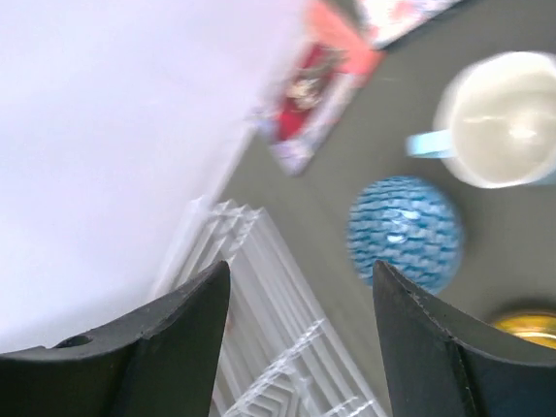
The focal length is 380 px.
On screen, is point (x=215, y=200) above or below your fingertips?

above

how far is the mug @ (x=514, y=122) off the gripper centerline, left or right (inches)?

5.9 in right

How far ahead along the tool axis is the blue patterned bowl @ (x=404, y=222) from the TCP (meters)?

about 0.143 m

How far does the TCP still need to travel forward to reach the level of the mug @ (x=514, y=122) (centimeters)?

about 14.4 cm

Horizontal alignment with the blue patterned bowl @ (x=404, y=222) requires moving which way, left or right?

right

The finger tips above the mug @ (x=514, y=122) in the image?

no

